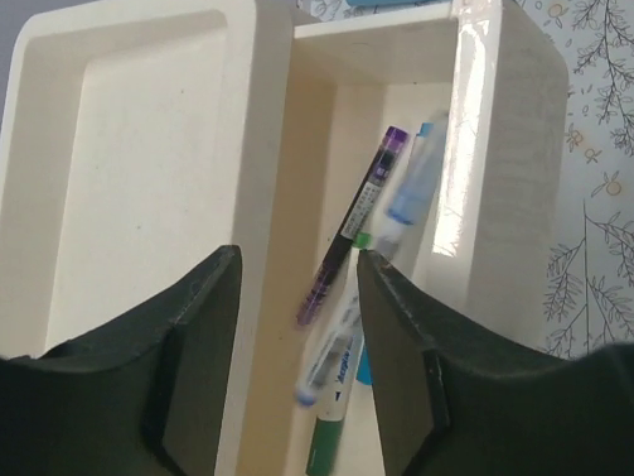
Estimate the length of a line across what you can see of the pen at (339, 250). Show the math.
Real size ≈ 11.2 cm
Edges: (301, 326), (400, 129)
Size in pixels = sqrt((400 - 301)^2 + (326 - 129)^2) = 220 px
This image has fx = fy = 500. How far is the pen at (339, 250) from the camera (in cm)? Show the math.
Depth = focal length * real size / size in pixels = 500 * 11.2 / 220 = 25.5 cm
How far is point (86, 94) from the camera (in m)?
0.310
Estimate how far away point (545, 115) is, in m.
0.182
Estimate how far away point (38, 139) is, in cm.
31.2
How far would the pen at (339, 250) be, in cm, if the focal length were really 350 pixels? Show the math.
Depth = focal length * real size / size in pixels = 350 * 11.2 / 220 = 17.8 cm
